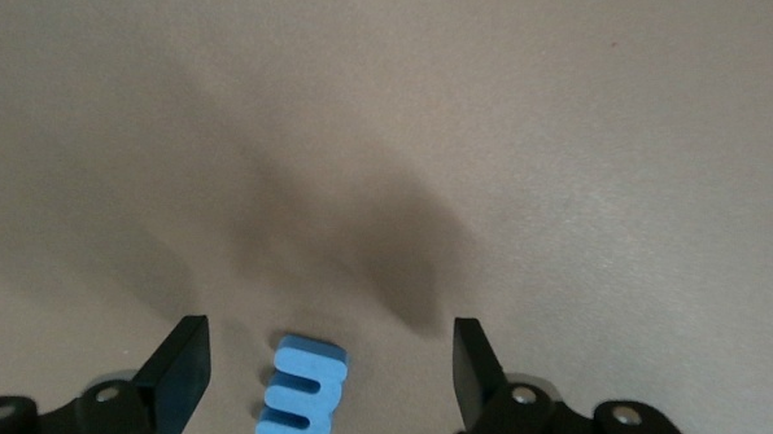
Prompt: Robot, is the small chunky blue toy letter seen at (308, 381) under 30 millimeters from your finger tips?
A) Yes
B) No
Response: A)

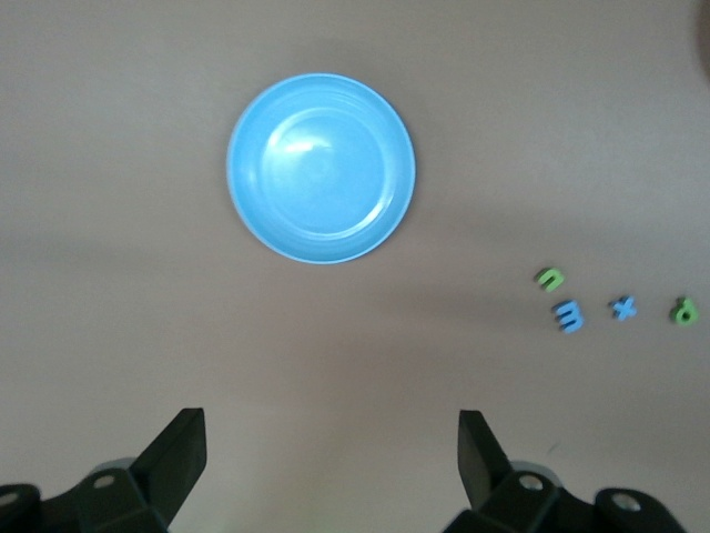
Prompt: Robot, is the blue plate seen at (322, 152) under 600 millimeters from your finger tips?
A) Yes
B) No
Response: A)

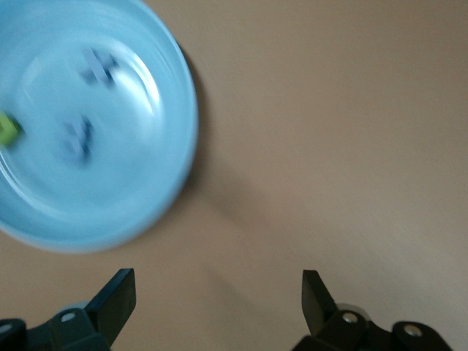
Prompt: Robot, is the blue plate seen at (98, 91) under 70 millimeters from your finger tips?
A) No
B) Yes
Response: A)

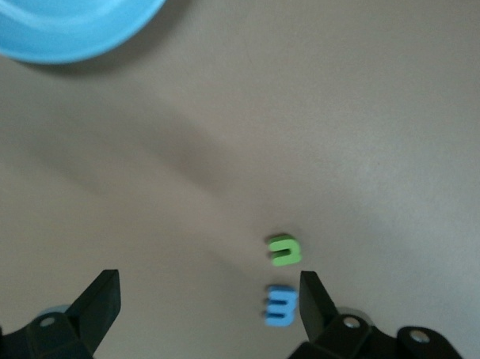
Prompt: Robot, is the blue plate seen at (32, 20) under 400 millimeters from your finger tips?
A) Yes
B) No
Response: A)

